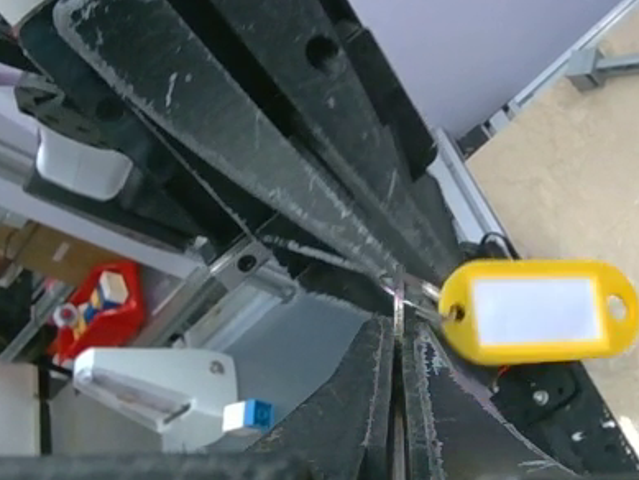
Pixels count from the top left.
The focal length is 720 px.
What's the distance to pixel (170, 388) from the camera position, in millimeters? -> approx. 908 millimeters
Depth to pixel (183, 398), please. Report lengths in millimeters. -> approx. 919 millimeters
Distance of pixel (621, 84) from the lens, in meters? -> approx. 0.719 meters
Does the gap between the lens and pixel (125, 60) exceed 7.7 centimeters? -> yes
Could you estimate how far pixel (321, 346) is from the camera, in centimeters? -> approx. 89.6 centimeters
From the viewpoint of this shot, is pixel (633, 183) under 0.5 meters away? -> no
